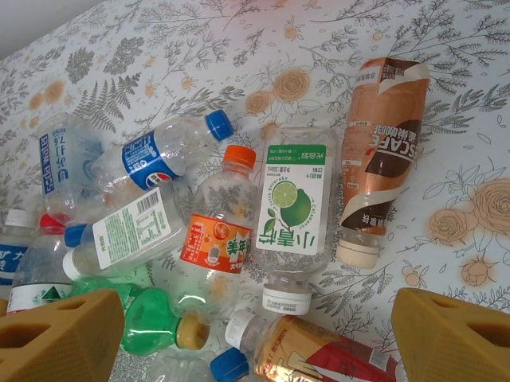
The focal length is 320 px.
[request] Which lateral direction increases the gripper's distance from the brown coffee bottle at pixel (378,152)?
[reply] left
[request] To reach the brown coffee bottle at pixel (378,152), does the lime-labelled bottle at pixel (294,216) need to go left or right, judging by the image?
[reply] right
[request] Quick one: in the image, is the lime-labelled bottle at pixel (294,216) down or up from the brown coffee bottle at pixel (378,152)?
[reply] down
